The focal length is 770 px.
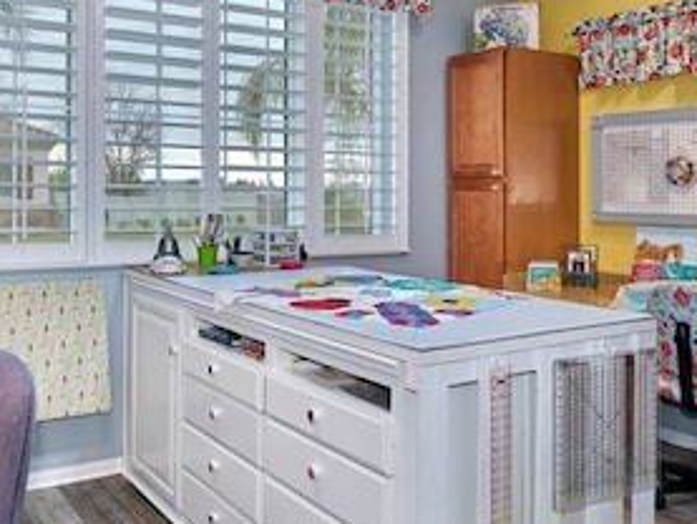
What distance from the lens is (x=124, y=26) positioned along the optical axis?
3.32m

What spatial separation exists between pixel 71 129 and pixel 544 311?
2095 millimetres

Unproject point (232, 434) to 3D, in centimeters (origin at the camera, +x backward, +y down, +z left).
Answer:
(-259, 56, 39)

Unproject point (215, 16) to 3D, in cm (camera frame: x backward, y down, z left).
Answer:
(-358, -118, 64)

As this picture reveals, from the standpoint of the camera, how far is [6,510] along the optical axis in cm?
131

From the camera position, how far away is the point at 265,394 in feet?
7.88

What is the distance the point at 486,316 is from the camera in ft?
7.37

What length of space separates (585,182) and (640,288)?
135 centimetres

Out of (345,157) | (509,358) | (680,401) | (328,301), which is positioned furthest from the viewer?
(345,157)

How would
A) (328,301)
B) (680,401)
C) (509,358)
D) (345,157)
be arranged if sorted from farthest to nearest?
(345,157) → (680,401) → (328,301) → (509,358)

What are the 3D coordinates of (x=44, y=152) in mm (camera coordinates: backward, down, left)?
(-3171, -470, 1305)

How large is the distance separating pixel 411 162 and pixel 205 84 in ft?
4.42

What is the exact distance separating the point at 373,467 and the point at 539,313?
2.26 ft

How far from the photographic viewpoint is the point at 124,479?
11.4 feet

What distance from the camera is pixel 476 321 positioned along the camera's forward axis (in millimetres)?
2165

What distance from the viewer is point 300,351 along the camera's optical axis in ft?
7.44

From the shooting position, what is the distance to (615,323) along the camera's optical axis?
7.32ft

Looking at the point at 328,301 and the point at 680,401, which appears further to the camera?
the point at 680,401

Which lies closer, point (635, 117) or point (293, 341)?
point (293, 341)

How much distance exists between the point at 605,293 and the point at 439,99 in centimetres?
139

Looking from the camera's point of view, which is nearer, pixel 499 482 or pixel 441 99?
pixel 499 482

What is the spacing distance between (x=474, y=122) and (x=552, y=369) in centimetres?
252

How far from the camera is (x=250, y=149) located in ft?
12.4
